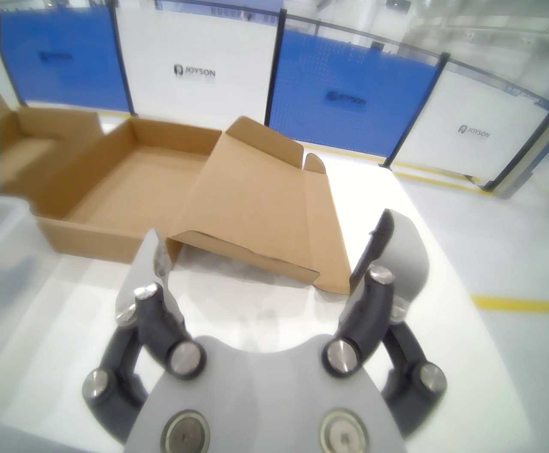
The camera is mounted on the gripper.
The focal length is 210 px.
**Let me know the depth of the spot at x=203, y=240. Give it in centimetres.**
~24.8 centimeters

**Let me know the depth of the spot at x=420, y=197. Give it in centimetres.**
~212.2 centimeters

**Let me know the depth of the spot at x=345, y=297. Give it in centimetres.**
~29.5 centimeters

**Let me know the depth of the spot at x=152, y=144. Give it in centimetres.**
~48.6 centimeters

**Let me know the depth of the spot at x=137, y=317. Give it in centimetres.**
~7.5 centimeters

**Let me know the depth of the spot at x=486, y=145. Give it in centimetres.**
~221.5 centimeters

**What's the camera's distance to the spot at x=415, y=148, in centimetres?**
~233.8 centimeters

